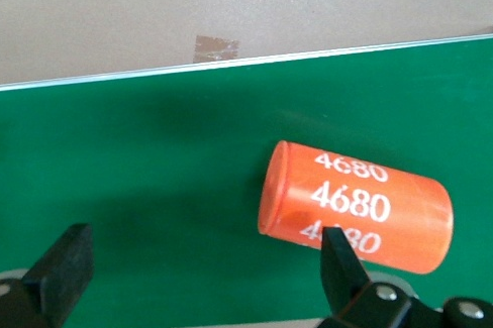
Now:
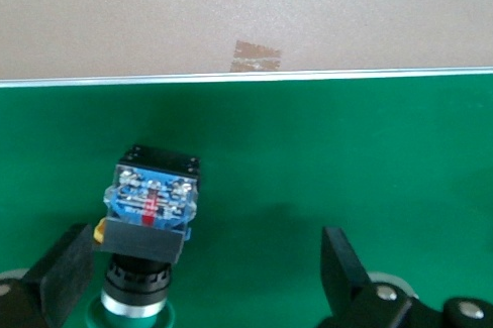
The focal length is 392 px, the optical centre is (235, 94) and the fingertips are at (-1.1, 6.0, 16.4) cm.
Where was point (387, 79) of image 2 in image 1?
[325, 58]
